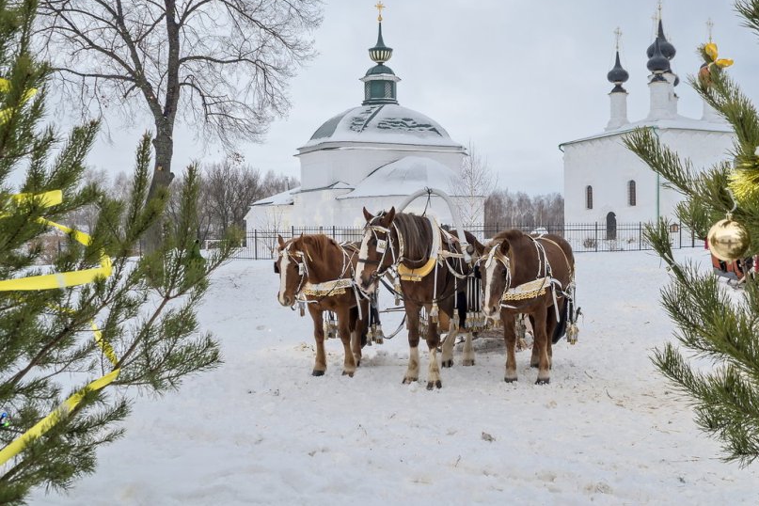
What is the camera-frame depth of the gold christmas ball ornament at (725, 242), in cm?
227.0
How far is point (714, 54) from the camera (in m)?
2.670
